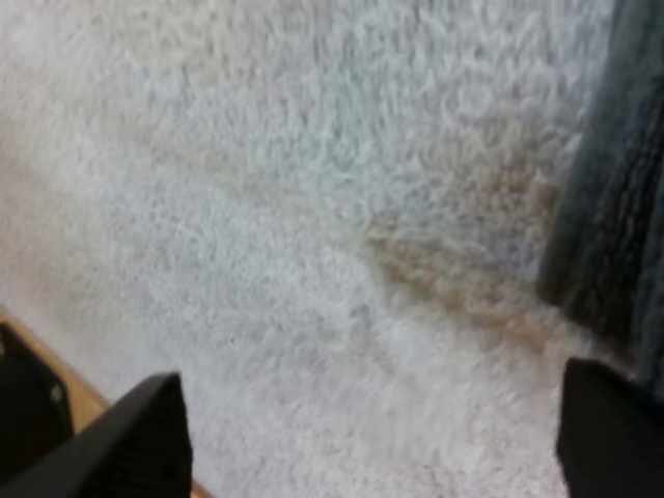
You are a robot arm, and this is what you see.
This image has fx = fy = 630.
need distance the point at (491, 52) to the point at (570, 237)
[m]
0.040 m
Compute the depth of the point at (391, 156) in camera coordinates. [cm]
14.9 cm
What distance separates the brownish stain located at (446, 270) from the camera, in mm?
149 mm
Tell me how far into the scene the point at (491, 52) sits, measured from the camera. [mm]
125 mm
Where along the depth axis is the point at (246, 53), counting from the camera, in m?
0.170 m
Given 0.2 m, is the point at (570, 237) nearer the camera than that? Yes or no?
Yes
